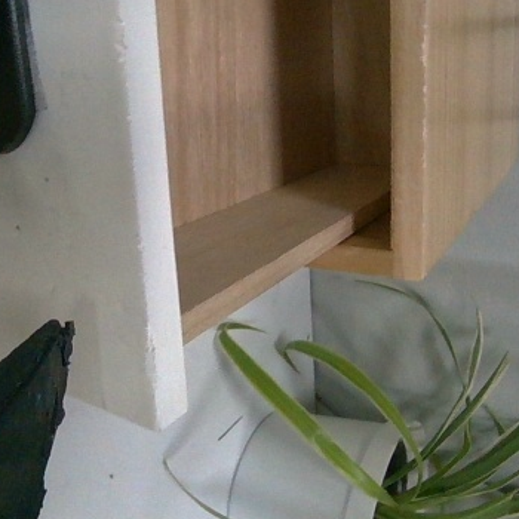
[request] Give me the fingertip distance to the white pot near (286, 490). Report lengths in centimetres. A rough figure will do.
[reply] roughly 43 centimetres
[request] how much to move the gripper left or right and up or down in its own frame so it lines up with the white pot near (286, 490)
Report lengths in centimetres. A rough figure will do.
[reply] 3 centimetres to the right and 37 centimetres down
